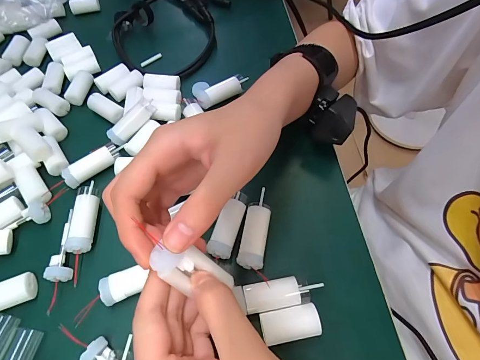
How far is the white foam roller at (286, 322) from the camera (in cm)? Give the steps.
Opposite edges: (261, 331), (319, 317)
Real size ~ 4.4 cm
Size in the image = sqrt((319 - 261)**2 + (331 - 317)**2) = 60 px
Focal length ~ 300 px
Depth = focal length * real size / size in the image = 300 * 4.4 / 60 = 22.0 cm
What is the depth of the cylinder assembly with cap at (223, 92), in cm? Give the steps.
Opposite edges: (192, 90), (248, 80)
Real size ~ 6.5 cm
Size in the image = sqrt((248 - 192)**2 + (90 - 80)**2) = 57 px
Depth = focal length * real size / size in the image = 300 * 6.5 / 57 = 34.2 cm
